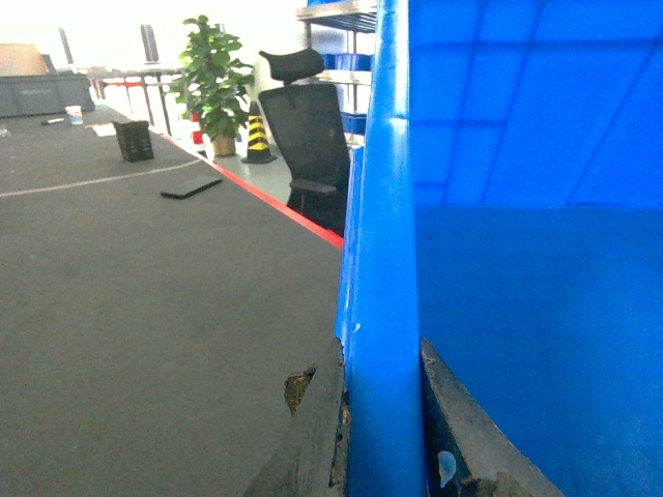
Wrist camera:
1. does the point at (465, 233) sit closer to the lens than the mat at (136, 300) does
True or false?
true
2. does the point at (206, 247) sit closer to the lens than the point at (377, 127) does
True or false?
false
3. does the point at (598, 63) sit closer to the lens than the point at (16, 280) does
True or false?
true
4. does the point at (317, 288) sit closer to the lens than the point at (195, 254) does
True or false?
true
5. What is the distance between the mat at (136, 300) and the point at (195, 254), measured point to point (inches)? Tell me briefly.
Looks like 6.6 inches.
